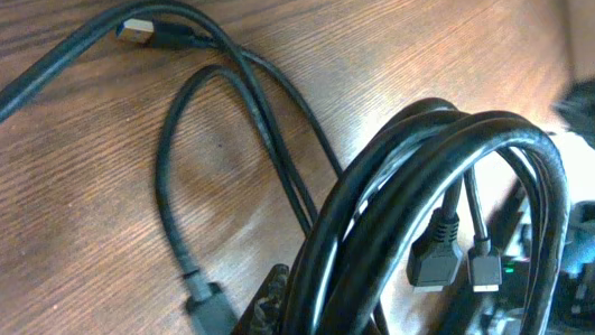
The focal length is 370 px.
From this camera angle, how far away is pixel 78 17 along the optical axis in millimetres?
153

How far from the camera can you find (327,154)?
246 mm

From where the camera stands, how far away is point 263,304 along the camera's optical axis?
74 millimetres

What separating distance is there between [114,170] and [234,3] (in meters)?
0.108

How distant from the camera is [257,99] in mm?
208

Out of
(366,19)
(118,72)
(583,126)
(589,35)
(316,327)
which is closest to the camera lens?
(316,327)

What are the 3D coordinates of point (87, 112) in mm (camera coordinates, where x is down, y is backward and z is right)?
(-23, -157, -88)

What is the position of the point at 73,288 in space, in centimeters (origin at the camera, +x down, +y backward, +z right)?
(5.0, -15.7, -9.3)

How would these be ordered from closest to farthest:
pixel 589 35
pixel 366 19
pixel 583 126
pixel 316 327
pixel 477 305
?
pixel 316 327 < pixel 583 126 < pixel 366 19 < pixel 477 305 < pixel 589 35

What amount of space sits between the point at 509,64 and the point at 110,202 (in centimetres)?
48.4

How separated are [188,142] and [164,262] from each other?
60mm

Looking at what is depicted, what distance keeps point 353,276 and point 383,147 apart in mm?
30

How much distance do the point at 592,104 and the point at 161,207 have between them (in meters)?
0.220

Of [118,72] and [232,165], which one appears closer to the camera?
[118,72]

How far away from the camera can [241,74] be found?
20.0 cm

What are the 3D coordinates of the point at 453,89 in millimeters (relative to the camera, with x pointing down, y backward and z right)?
(-80, -358, 158)

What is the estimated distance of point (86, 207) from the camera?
15.8 centimetres

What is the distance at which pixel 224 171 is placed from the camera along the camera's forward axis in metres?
0.199

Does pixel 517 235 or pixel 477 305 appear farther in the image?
pixel 517 235

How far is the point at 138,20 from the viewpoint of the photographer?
0.539 ft

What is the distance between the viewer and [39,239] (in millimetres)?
148

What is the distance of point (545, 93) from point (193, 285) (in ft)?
1.986
